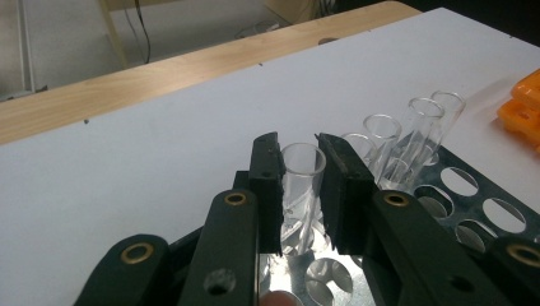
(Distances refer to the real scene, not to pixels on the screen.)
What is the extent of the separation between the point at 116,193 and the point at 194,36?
5.694ft

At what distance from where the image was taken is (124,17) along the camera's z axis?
4.598ft

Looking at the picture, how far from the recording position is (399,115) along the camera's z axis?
0.968ft

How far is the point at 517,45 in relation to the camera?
41.3 cm

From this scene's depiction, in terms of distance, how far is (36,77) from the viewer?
4.643ft

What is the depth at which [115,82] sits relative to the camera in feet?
1.111

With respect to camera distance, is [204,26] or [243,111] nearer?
[243,111]

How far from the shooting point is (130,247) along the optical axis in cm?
6.0

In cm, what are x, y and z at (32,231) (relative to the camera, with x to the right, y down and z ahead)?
(-16.4, 5.4, 19.0)

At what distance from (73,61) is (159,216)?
1.756m

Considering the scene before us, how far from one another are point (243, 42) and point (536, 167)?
0.379 metres

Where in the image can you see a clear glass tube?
(301,191)

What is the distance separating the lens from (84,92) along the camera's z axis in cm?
32.4

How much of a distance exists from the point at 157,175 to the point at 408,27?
1.434 ft

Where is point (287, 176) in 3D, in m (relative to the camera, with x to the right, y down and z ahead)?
(0.006, 0.008, 0.089)

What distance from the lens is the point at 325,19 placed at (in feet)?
1.611

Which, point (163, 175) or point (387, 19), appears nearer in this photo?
point (163, 175)

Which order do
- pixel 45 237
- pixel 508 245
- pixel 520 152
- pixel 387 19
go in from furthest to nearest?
pixel 387 19
pixel 520 152
pixel 45 237
pixel 508 245
